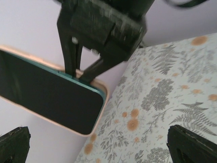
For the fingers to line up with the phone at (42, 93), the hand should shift 6.5 centimeters left.
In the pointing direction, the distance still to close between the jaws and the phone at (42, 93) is 7.9 centimeters.
